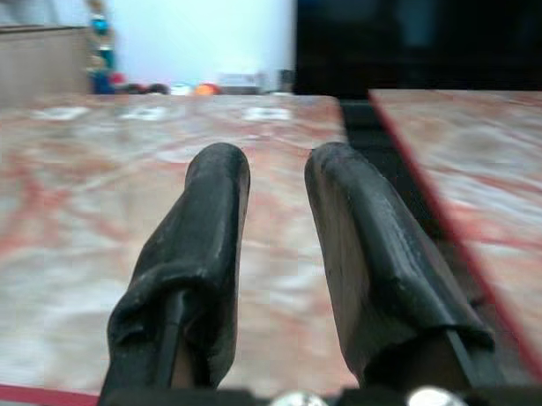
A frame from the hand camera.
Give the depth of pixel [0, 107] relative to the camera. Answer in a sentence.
The camera is 1.041 m from pixel [0, 107].
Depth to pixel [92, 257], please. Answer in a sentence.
It's 0.349 m away.
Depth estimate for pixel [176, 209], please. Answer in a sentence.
It's roughly 0.070 m from the lens.
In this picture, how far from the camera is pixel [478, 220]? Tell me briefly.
0.383 m from the camera.
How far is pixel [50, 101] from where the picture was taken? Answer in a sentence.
It's 0.955 m away.
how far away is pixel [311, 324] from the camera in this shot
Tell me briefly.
About 0.274 m.
